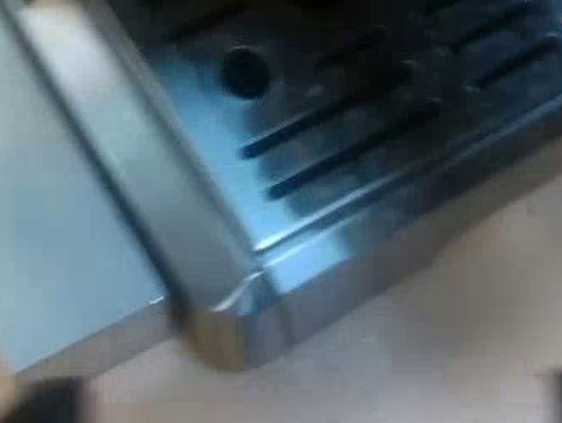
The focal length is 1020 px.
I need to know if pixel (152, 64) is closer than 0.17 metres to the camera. no
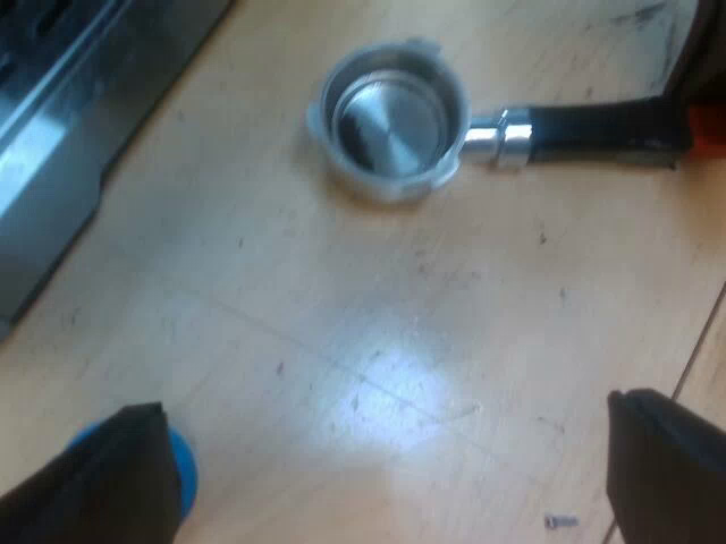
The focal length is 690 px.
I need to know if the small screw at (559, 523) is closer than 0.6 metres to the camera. yes
